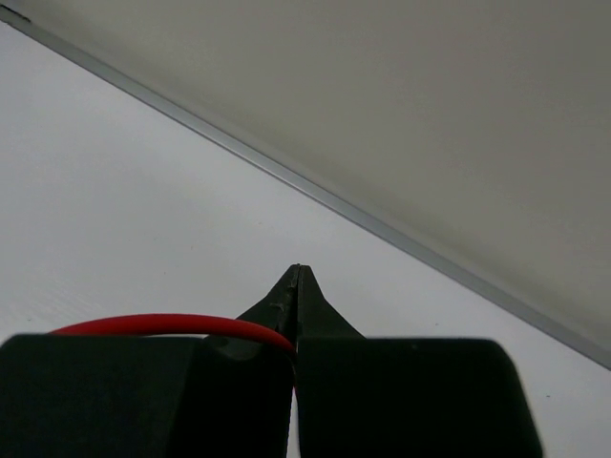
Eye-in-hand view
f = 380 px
How far does the spot at pixel (266, 118) sit from the spot at pixel (171, 231)?
[A] 8.4 cm [B] 17.6 cm [C] 37.1 cm [D] 4.0 cm
B
Is it the case that the spot at pixel (132, 245) lies farther from the camera than the spot at pixel (266, 118)?
[A] Yes [B] No
B
What is the distance between the camera and the spot at pixel (171, 231)?
[A] 18.3 cm [B] 175.8 cm [C] 82.6 cm [D] 38.8 cm
D
What distance is there between the spot at pixel (44, 246) and the spot at pixel (428, 152)?
[A] 38.5 cm [B] 26.4 cm [C] 18.2 cm [D] 56.0 cm
A
How do the spot at pixel (428, 152) and the spot at pixel (386, 232) compare, which is closer to the camera?
[A] the spot at pixel (386, 232) [B] the spot at pixel (428, 152)
B
Need depth of the spot at pixel (44, 246) from the camera.
[A] 16.8 cm [B] 34.2 cm
B
